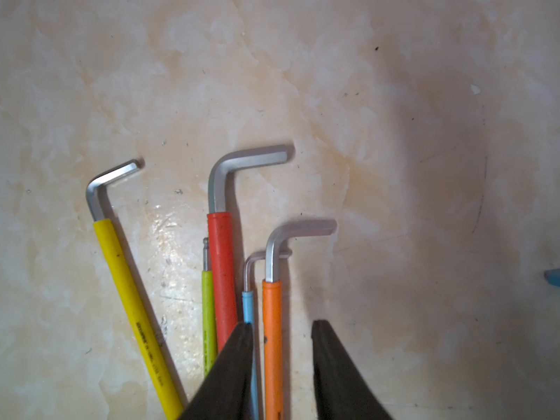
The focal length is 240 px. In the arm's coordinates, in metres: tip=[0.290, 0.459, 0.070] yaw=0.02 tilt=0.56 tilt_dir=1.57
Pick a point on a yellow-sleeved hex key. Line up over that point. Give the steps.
Yellow-sleeved hex key: pixel (103, 225)
Spot straight below the gripper: (278, 306)
Gap right in the image: about -0.108 m
Gap up in the image: about 0.044 m
Image right, in the arm's axes = (cos(yaw), sin(yaw)) = (cos(0.02), sin(0.02)) = (1.000, 0.020)
Image up, in the arm's axes = (-sin(yaw), cos(yaw)) = (-0.020, 1.000)
Move = gap right * image right + gap up * image up = -0.108 * (1.000, 0.020) + 0.044 * (-0.020, 1.000) = (-0.109, 0.042) m
New position = tip + move = (0.290, 0.459) + (-0.109, 0.042) = (0.181, 0.501) m
Length of the move = sqrt((-0.109)^2 + 0.042^2) = 0.117 m
Already lined up (within 0.02 m)? 0.117 >= 0.02, so no
